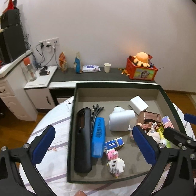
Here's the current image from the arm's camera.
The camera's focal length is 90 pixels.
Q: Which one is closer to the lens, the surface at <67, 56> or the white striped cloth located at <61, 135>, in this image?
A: The white striped cloth located at <61, 135>
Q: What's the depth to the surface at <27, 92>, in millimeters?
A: Around 778 mm
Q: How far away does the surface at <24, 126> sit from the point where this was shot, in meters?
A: Around 0.883 m
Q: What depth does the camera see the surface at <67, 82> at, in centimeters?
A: Around 84.4 cm
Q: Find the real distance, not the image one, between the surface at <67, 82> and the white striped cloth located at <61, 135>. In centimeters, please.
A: Around 71.7 cm
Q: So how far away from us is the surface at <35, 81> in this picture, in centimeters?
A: Around 79.3 cm
